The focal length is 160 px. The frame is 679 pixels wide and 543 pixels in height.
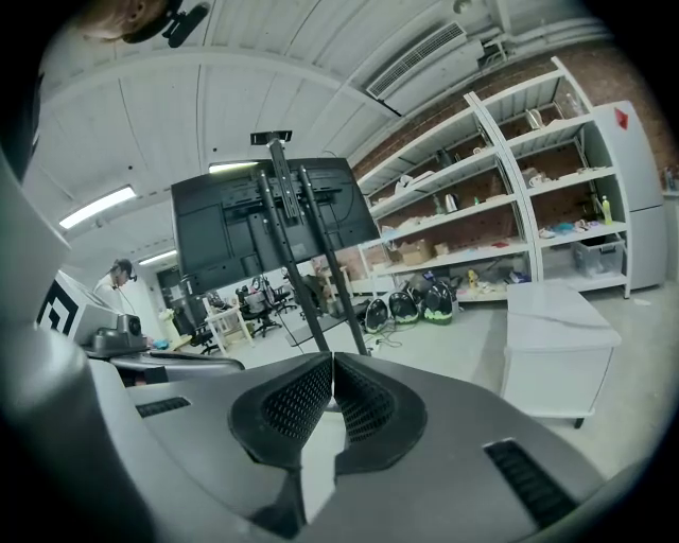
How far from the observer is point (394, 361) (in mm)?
1242

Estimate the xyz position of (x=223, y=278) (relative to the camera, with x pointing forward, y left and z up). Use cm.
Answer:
(68.0, 54.2, -2.1)

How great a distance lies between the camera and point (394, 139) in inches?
78.47

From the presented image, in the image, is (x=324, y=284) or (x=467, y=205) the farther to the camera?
(x=324, y=284)

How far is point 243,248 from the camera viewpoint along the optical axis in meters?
0.756

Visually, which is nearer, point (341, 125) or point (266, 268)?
point (266, 268)

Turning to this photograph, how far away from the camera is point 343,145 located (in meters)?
2.479

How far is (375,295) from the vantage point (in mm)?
2479

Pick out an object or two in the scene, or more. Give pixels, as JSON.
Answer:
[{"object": "screen", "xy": [270, 223]}]

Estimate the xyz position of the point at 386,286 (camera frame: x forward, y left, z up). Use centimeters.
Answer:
(304.0, -96.9, -25.0)

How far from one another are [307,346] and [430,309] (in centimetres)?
159.9

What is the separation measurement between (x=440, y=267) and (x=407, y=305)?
0.840m

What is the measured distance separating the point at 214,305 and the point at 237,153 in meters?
2.481

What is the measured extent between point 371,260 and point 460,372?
2520 millimetres

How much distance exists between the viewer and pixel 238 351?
2510mm

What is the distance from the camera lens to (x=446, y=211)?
169.1 cm

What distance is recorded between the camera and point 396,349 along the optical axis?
139.1 cm

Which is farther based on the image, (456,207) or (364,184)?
(364,184)
